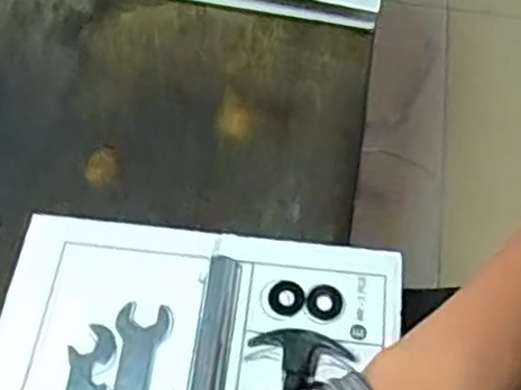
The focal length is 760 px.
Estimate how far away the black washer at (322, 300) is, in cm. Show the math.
Opposite edges: (305, 302), (343, 302)
True size ≈ 2.2 cm
Size in the image = 343 - 305 = 38 px
Depth = focal length × true size / size in the image = 760 × 2.2 / 38 = 44.0 cm
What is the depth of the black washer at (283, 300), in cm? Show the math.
Opposite edges: (267, 298), (305, 298)
True size ≈ 2.2 cm
Size in the image = 305 - 267 = 38 px
Depth = focal length × true size / size in the image = 760 × 2.2 / 38 = 44.0 cm
